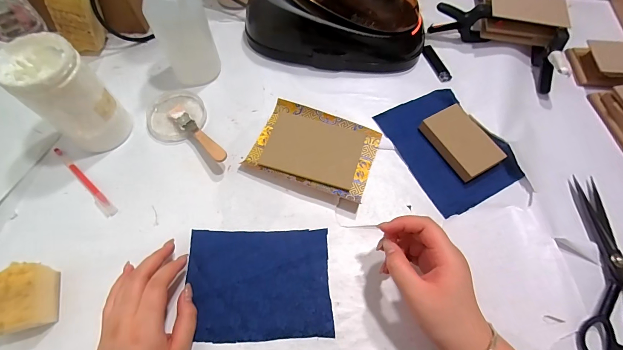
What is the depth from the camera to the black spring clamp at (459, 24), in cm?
51.6
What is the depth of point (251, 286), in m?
0.37
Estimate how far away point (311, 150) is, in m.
0.44
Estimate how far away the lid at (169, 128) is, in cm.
46.7
